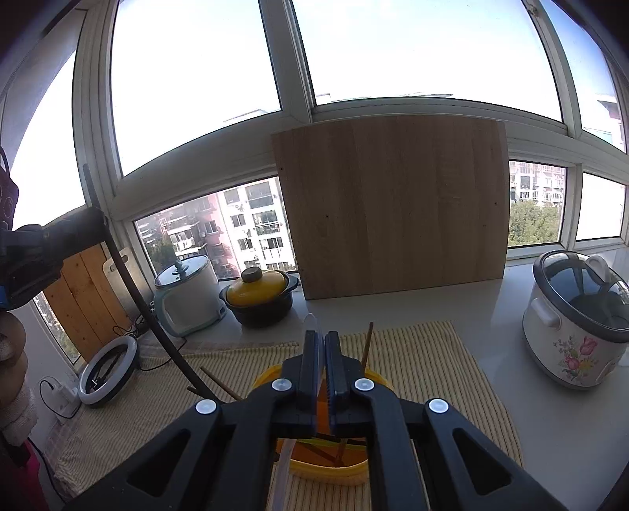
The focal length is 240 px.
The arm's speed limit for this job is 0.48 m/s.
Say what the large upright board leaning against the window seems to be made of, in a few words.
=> Wood or wood-look board
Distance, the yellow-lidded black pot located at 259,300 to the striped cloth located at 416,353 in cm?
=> 33.2 cm
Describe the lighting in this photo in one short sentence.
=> Bright daylight comes through the windows, leaving the sky washed out.
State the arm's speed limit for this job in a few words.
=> 0.48 m/s
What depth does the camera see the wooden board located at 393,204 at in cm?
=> 48.5 cm
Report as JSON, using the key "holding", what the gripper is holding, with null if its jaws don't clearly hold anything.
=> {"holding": null}
